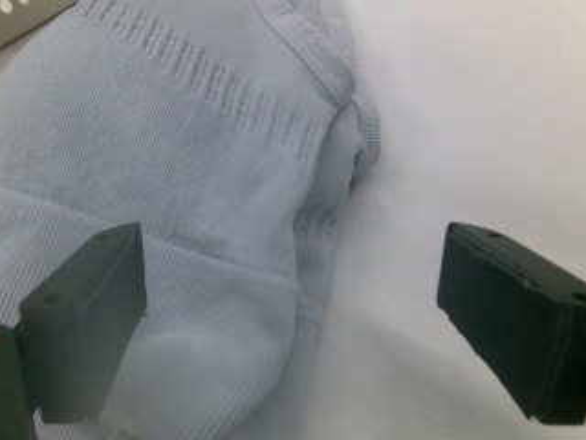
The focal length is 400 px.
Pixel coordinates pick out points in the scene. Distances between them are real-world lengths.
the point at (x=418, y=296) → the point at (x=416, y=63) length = 0.134 m.
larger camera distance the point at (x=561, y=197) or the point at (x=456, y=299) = The point at (x=561, y=197).
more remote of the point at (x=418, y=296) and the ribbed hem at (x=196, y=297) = The point at (x=418, y=296).
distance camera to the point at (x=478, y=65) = 0.211 m.
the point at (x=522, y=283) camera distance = 0.074 m.
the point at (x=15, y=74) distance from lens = 0.131 m.
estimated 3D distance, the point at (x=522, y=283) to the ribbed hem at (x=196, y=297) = 0.072 m.
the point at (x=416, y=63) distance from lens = 0.217 m.
